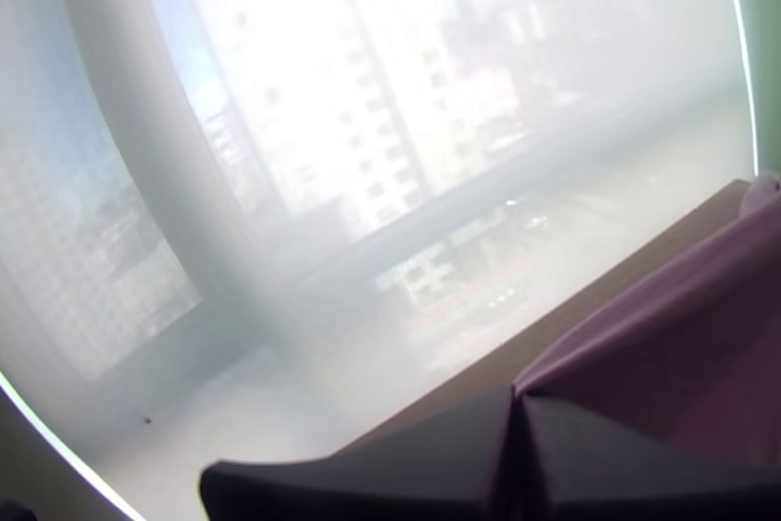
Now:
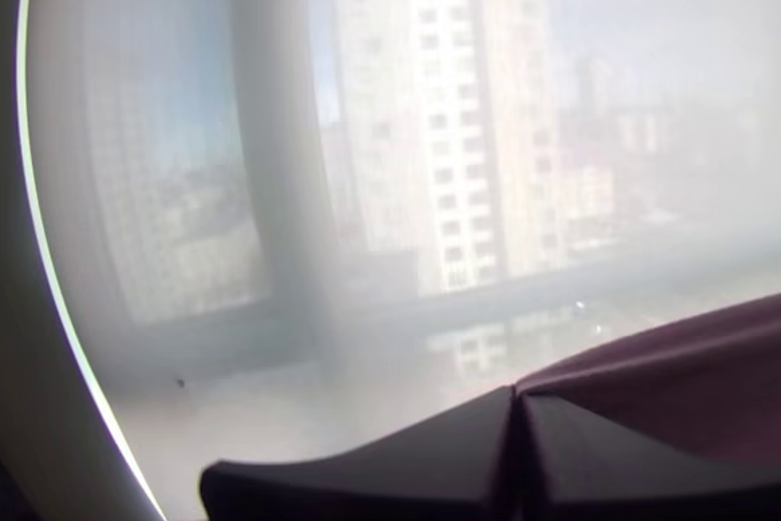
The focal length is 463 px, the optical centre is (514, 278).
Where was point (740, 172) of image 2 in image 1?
[638, 37]
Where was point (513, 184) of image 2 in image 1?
[413, 106]
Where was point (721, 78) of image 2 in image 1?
out of view
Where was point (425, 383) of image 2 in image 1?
[386, 326]
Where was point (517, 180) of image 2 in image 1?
[416, 101]
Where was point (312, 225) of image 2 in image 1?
[230, 211]
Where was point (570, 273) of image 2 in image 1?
[493, 177]
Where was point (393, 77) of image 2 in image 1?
[265, 41]
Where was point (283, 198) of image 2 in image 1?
[195, 196]
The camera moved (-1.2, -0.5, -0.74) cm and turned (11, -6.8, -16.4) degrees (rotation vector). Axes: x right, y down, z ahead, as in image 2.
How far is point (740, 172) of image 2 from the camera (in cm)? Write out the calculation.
In image 1: (638, 37)
Lens distortion: too large to triangulate
Depth ≈ 92.0 cm
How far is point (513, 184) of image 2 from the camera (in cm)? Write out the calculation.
In image 1: (413, 106)
Lens distortion: too large to triangulate
Depth ≈ 79.5 cm
